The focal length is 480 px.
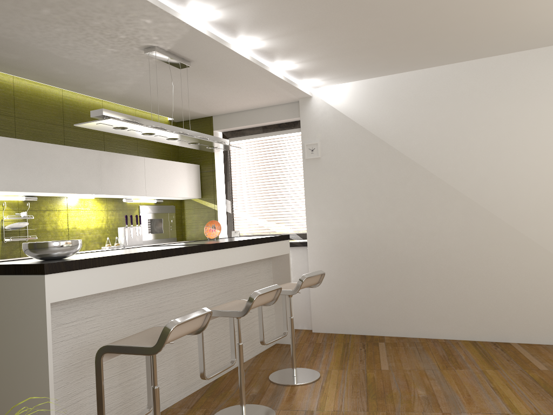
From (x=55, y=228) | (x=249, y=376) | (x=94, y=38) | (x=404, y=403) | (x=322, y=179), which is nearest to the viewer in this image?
(x=404, y=403)

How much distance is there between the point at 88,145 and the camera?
4.98 metres

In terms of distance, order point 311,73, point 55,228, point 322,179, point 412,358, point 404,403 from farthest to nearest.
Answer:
point 322,179, point 311,73, point 55,228, point 412,358, point 404,403

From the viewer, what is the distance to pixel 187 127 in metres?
6.30

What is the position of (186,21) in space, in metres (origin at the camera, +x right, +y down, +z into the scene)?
(-0.62, -1.27, 3.28)

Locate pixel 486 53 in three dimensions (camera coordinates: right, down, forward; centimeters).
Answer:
(198, -146, 453)

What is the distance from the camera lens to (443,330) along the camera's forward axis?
482 centimetres

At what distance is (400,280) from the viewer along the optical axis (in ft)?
16.4

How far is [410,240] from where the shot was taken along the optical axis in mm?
4963

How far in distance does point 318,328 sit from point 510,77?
10.7 ft

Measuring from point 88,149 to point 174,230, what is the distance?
1.89 m

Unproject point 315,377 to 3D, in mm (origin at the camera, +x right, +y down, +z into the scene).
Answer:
(310, 1362, 3840)

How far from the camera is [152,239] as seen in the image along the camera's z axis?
5767 millimetres

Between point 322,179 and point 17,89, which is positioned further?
point 322,179

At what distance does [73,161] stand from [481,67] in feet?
13.1

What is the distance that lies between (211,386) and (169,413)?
1.78ft

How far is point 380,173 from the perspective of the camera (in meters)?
5.10

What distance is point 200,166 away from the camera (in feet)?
20.4

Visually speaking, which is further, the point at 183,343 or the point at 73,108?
the point at 73,108

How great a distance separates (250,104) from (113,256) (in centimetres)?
332

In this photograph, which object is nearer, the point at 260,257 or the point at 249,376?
the point at 249,376

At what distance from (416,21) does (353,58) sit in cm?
85

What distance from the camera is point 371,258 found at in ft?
16.9
